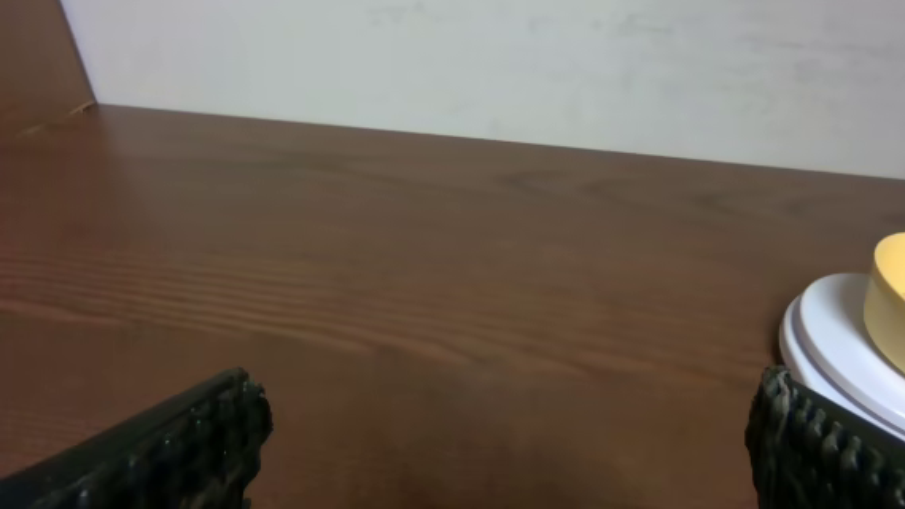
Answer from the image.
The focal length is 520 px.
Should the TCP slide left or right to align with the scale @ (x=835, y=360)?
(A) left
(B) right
B

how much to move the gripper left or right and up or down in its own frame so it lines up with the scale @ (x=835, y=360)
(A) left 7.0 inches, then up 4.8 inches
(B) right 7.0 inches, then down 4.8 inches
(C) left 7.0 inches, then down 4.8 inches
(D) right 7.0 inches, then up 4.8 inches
B

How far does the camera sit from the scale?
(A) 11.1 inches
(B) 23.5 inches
A

